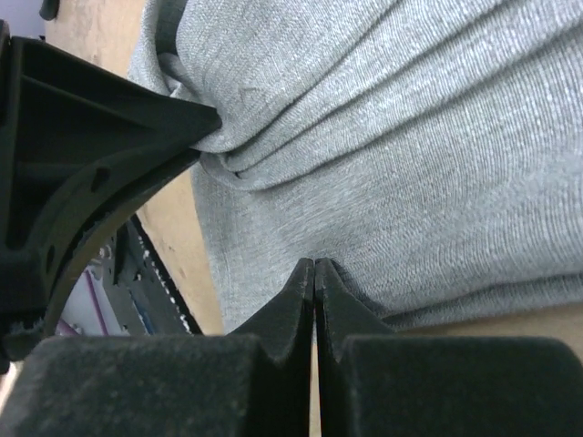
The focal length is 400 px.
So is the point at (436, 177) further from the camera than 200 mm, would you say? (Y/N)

N.

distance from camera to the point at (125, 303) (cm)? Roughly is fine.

38

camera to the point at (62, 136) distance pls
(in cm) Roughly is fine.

14

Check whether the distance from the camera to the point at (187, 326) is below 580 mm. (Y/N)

Y.

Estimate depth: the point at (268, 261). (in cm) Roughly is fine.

18

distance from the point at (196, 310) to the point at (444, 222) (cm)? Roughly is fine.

20

